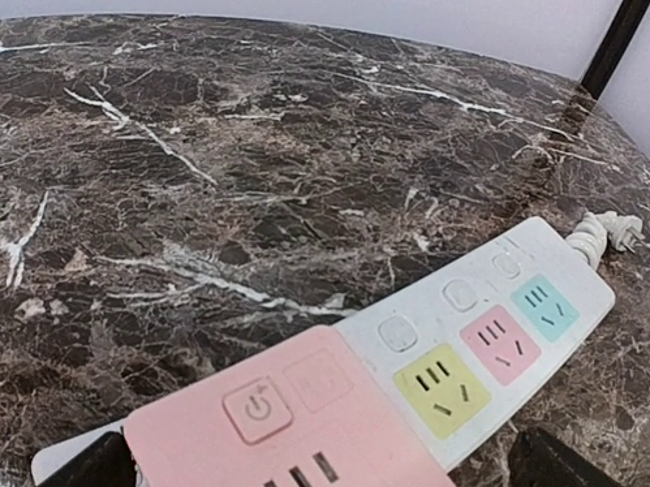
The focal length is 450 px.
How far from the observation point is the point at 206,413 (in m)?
0.092

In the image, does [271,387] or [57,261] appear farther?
[57,261]

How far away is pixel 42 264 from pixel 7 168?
0.298ft

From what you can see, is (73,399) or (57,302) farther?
(57,302)

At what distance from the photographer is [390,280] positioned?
0.811 feet

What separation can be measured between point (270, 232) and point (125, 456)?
17.3 cm

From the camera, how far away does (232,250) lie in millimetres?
238

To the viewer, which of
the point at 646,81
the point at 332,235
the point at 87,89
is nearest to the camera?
the point at 332,235

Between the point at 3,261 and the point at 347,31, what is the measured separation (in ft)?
1.394

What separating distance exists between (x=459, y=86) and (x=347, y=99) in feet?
0.486

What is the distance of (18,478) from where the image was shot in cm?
13.6

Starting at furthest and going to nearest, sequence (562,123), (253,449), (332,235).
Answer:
1. (562,123)
2. (332,235)
3. (253,449)

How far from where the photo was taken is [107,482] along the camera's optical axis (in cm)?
7.8

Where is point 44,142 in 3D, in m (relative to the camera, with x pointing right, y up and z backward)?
(-0.193, 0.068, -0.261)

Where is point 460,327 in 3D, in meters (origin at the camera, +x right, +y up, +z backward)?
(0.062, -0.039, -0.198)

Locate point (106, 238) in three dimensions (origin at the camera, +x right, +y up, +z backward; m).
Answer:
(-0.119, 0.002, -0.224)

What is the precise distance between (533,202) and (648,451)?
8.13 inches

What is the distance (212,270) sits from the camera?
8.93 inches

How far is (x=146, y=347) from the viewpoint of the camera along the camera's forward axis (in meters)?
0.191

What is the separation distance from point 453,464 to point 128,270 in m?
0.177

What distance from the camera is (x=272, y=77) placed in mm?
367

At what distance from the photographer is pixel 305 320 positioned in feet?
0.720

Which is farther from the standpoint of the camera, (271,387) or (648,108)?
(648,108)
